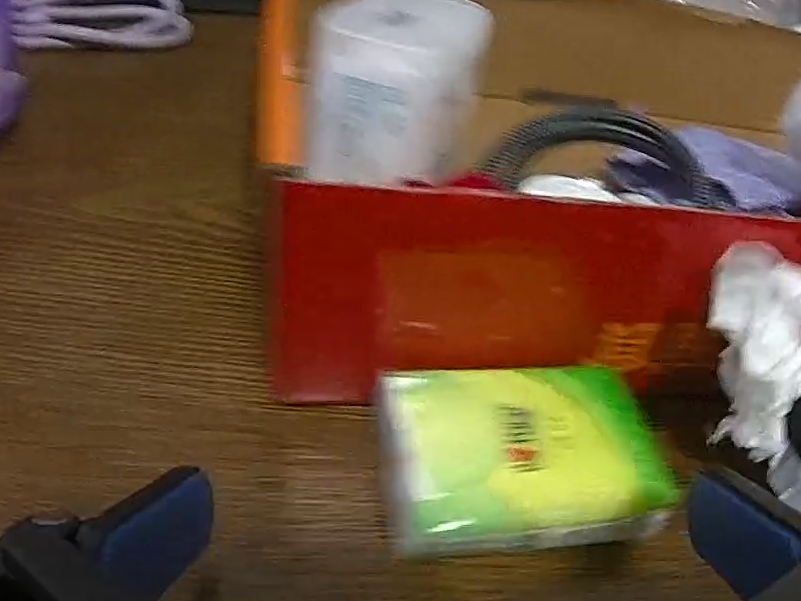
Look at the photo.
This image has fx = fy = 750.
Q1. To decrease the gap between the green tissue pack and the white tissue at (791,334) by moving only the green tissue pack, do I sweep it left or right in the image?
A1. right

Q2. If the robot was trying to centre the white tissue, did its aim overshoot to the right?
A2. no

